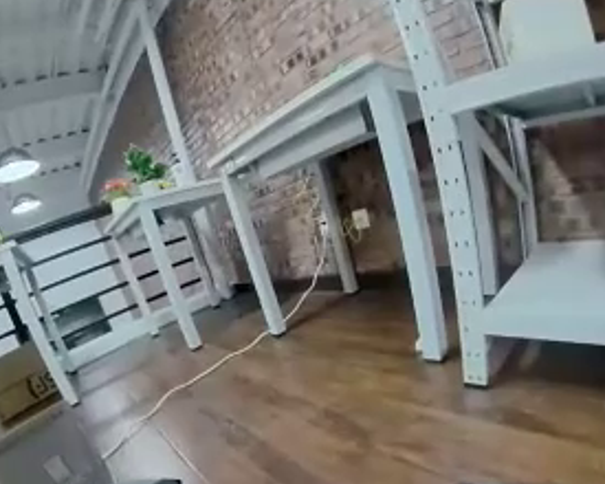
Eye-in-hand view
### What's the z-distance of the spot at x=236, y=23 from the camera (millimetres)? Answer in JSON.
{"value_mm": 1819}

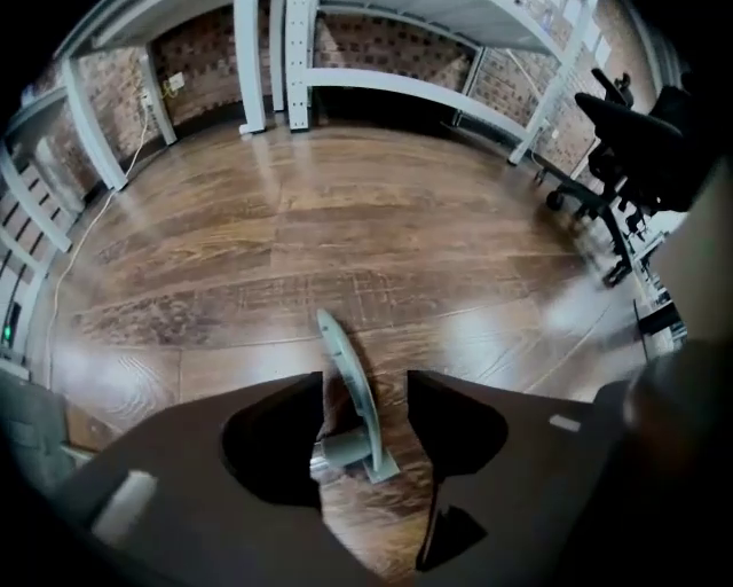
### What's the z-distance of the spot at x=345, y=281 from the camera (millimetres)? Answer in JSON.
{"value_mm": 160}

